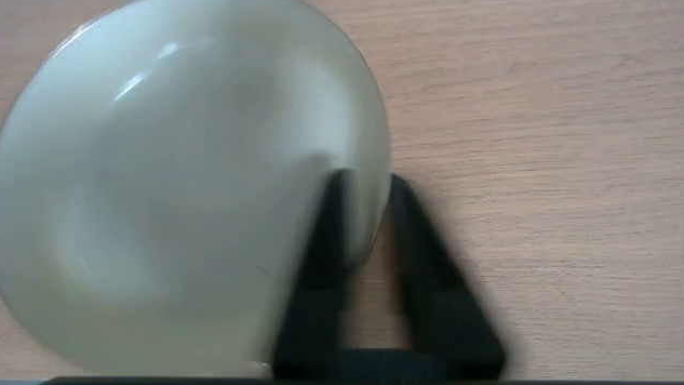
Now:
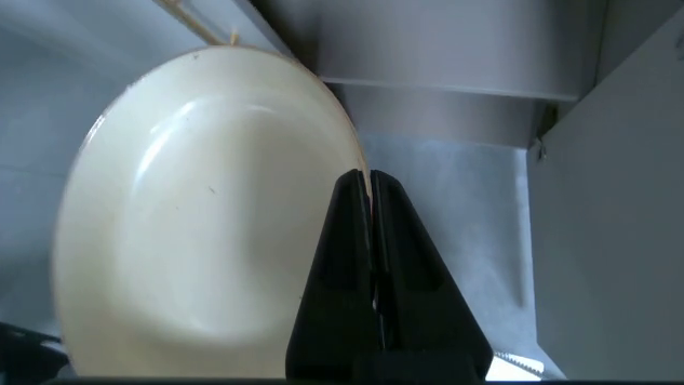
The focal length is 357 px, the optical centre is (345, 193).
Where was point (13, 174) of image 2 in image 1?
out of view
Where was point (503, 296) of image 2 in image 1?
out of view
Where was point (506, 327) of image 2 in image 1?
out of view
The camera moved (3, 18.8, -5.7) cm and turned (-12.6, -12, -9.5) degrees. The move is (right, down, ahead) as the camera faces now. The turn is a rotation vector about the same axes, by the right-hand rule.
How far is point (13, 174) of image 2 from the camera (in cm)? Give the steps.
Same point in image 1: out of view, so can't triangulate
Depth by eye ≈ 53.3 cm
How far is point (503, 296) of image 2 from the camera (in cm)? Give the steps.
Same point in image 1: out of view, so can't triangulate
Depth by eye ≈ 85.3 cm
